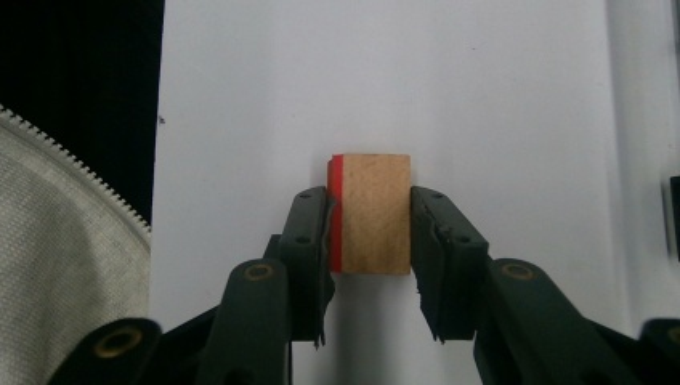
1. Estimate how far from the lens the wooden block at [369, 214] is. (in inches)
~3.4 in
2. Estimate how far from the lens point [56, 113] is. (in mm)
~163 mm
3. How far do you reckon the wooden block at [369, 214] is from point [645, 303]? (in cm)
~9.8 cm
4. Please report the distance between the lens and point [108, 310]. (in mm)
~148 mm
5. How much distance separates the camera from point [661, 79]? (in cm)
~11.7 cm
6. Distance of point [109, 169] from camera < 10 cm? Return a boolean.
false
